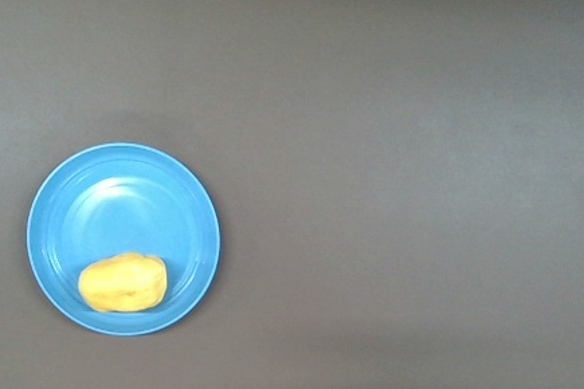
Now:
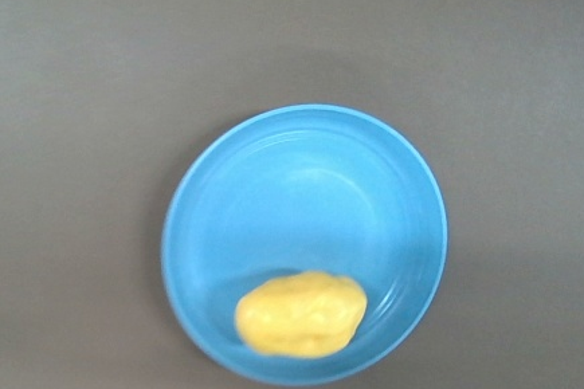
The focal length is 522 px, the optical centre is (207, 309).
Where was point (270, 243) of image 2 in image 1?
[104, 237]
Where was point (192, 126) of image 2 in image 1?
[45, 163]
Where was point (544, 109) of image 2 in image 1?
[276, 139]
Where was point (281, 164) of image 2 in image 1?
[104, 184]
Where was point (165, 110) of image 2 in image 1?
[26, 154]
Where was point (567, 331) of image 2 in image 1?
[326, 289]
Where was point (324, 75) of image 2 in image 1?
[127, 126]
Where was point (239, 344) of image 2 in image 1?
[89, 308]
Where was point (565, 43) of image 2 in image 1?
[280, 98]
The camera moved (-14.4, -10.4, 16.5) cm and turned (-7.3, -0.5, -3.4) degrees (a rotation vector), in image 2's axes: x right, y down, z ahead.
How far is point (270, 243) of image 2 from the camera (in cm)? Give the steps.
In image 1: (104, 237)
Lens distortion: small
Corrected for the turn = (104, 237) rotated by (7.3, 0.5, 3.4) degrees = (113, 162)
Shift in x = 113 − 270 = -157 px
Pixels from centre = 113 − 207 = -94 px
Depth = (focal length × move right − pixels from centre × move ahead) ÷ shift = (522 × (-14.4) − (-94) × 16.5) ÷ (-157) = (-7516.8 − (-1551)) ÷ (-157) = -5965.8 ÷ (-157) = 38.0 cm
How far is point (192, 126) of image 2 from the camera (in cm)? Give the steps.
In image 1: (45, 163)
Lens distortion: small
Corrected for the turn = (45, 163) rotated by (7.3, 0.5, 3.4) degrees = (54, 79)
Shift in x = 54 − 192 = -138 px
Pixels from centre = 54 − 207 = -153 px
Depth = (focal length × move right − pixels from centre × move ahead) ÷ shift = (522 × (-14.4) − (-153) × 16.5) ÷ (-138) = (-7516.8 − (-2524.5)) ÷ (-138) = -4992.3 ÷ (-138) = 36.2 cm
